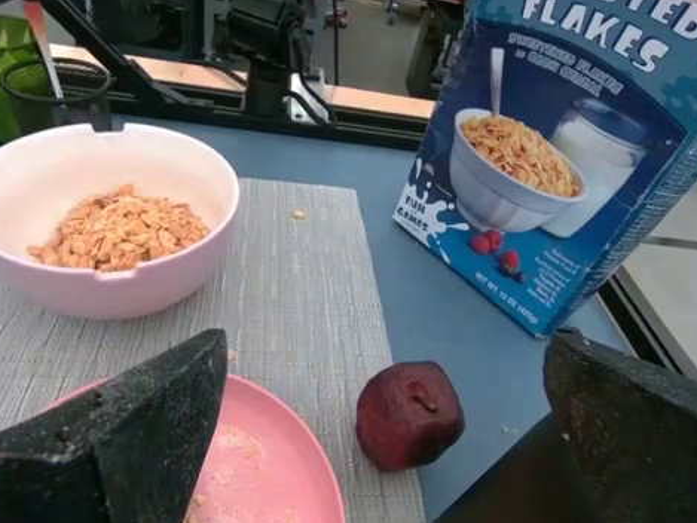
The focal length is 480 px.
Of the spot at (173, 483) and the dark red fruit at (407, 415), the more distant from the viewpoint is the dark red fruit at (407, 415).
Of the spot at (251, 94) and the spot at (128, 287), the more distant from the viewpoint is the spot at (251, 94).
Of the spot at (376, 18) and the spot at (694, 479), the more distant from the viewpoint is the spot at (376, 18).
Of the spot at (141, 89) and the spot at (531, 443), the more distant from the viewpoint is the spot at (141, 89).
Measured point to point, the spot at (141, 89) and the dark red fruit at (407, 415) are 51 centimeters apart.
